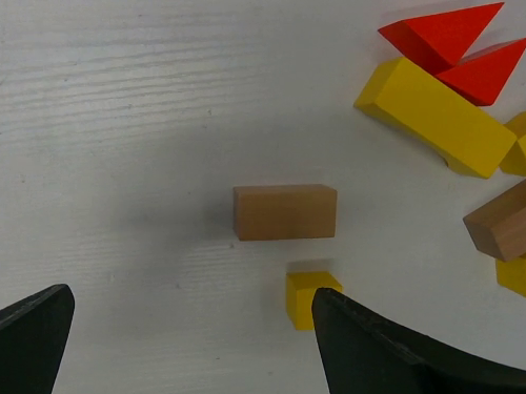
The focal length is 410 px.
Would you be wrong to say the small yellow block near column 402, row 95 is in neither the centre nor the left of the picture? No
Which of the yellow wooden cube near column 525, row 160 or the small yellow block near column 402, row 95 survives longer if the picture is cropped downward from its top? The yellow wooden cube
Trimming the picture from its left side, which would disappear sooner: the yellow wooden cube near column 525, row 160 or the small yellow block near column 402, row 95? The small yellow block
